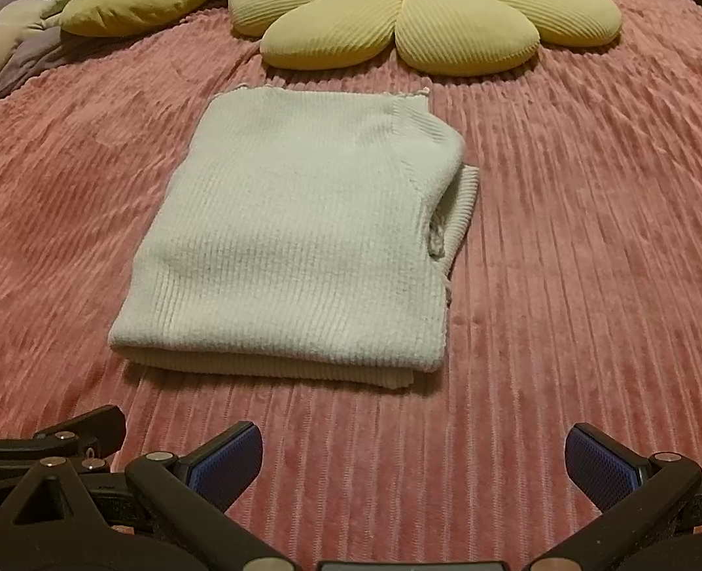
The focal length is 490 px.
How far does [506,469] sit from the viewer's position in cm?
22.2

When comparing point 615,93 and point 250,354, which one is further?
point 615,93

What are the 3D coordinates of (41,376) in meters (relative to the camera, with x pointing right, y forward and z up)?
(-0.227, 0.298, -0.061)

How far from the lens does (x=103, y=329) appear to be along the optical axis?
1.048 feet

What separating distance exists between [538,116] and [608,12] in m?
0.239

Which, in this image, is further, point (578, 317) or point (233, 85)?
point (233, 85)

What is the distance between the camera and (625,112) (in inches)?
15.25

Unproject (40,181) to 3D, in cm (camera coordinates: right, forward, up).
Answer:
(-36.7, 47.9, 12.5)

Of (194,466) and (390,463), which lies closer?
(194,466)

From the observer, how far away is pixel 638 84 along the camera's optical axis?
0.413 m

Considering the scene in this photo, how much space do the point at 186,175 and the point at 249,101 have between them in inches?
4.82

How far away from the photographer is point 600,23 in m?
0.458

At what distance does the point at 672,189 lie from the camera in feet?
1.051

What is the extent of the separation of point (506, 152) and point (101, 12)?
0.727 meters

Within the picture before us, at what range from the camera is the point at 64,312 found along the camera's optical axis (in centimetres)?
34.0

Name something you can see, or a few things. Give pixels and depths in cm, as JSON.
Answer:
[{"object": "pink ribbed plush bedspread", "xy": [635, 275], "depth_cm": 28.3}, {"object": "smaller yellow pillow", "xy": [136, 0], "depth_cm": 67.0}, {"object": "folded white ribbed knit garment", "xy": [301, 236], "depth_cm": 29.1}]

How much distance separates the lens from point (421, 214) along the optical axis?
0.285 metres

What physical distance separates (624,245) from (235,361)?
26.6 centimetres
